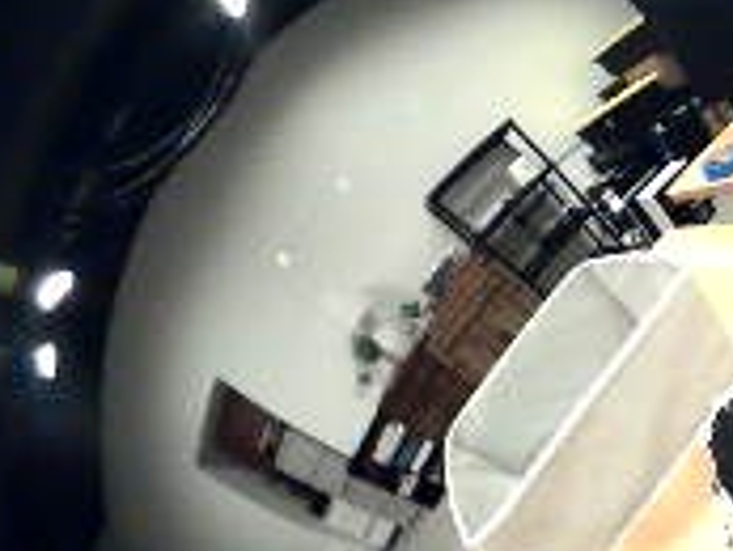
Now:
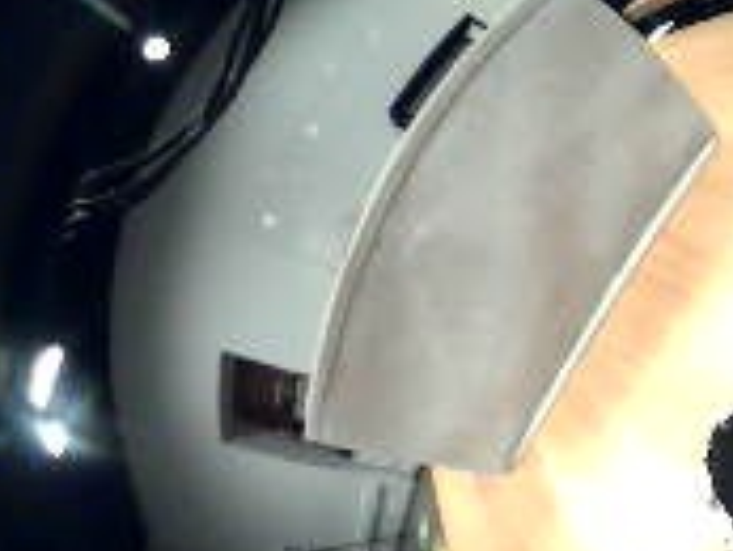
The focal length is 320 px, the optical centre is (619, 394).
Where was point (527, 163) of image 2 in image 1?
[653, 399]
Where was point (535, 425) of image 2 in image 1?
[617, 543]
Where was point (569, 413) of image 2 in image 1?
[646, 537]
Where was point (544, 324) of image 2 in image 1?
[639, 484]
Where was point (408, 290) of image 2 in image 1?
[579, 465]
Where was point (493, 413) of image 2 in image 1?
[597, 535]
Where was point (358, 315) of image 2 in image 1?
[546, 477]
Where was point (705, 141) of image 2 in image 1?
out of view
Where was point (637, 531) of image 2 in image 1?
out of view
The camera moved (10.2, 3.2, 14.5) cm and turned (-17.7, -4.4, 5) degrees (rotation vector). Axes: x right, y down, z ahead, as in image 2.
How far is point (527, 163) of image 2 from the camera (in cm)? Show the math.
Same point in image 1: (653, 399)
Lens distortion: too large to triangulate
Depth ≈ 14.5 cm
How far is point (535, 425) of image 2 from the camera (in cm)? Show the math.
Same point in image 1: (617, 543)
Lens distortion: too large to triangulate
Depth ≈ 24.6 cm
